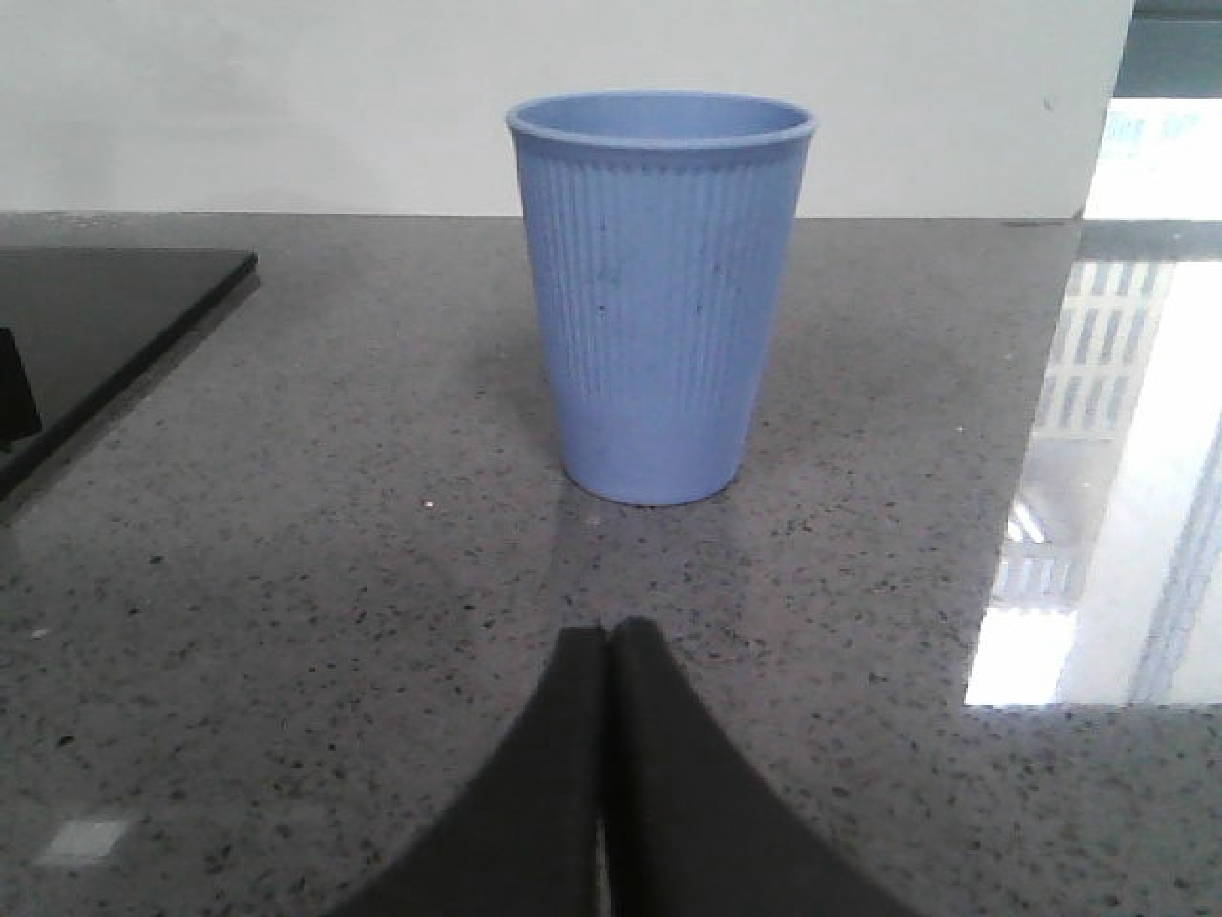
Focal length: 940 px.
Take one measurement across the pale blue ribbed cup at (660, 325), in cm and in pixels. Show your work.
Physical size ~ 12.6 cm
Edges: (660, 90), (660, 505)
Size in the image = 505 - 90 = 415 px
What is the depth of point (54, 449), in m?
0.30
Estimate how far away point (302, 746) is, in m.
0.20
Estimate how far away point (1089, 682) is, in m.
0.22
